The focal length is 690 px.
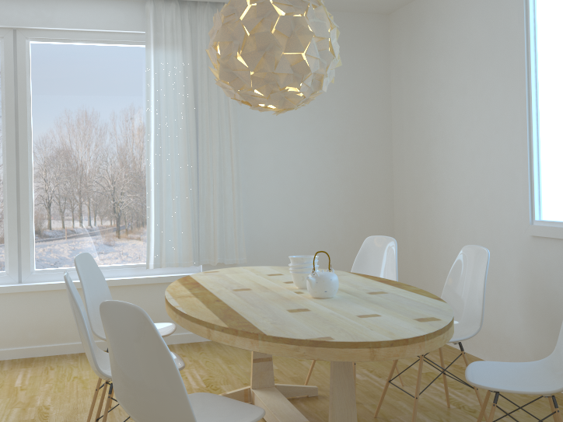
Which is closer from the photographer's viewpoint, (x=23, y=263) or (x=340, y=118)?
(x=23, y=263)

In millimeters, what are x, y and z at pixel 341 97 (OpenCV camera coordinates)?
(515, -971, 5838)

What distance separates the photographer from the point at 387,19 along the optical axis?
594 centimetres

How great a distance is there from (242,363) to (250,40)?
2.60m

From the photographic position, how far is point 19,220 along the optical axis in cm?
524

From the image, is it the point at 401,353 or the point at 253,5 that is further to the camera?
the point at 253,5

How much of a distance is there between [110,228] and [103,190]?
1.02 ft

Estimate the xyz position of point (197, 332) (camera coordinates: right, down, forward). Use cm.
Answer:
(-33, 48, 275)

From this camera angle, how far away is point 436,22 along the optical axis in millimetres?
5170

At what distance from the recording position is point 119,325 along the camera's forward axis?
2162 mm

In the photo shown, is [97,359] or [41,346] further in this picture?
[41,346]

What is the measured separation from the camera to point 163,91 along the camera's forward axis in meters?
5.33

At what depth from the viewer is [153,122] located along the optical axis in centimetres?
532

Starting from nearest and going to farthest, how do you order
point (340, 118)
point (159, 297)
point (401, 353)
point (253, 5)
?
point (401, 353) < point (253, 5) < point (159, 297) < point (340, 118)

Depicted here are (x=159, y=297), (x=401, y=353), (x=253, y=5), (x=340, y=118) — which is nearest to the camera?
(x=401, y=353)

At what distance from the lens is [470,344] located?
16.2 feet

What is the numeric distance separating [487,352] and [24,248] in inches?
135

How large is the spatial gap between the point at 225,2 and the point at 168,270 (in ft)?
7.20

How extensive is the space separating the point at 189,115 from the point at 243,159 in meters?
0.58

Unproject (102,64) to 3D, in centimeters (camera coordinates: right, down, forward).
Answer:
(-140, -115, 536)

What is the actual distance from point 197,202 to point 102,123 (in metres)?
0.96

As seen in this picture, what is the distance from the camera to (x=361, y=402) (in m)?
3.95

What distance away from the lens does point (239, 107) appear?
559 cm
